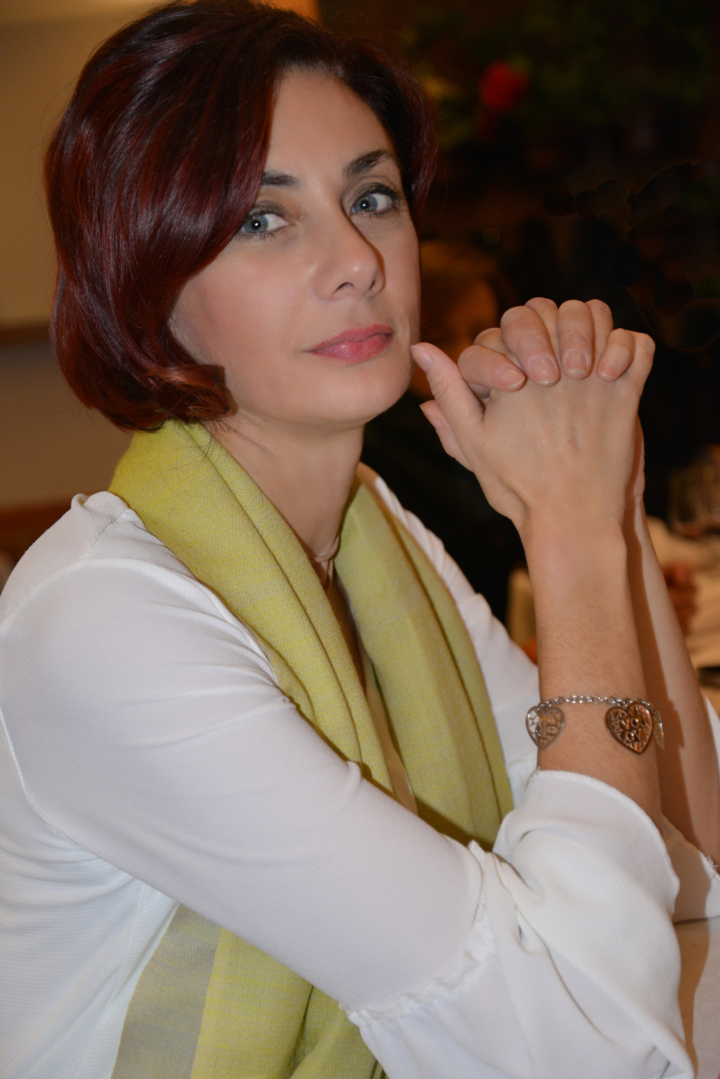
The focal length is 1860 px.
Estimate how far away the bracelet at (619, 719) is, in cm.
87.5
